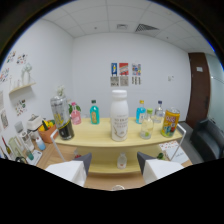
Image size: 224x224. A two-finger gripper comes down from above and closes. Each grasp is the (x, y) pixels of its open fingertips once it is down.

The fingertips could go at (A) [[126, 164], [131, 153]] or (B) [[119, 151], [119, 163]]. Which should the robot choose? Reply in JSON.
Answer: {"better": "B", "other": "misses"}

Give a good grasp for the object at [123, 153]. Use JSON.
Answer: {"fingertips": [[115, 158], [127, 153]]}

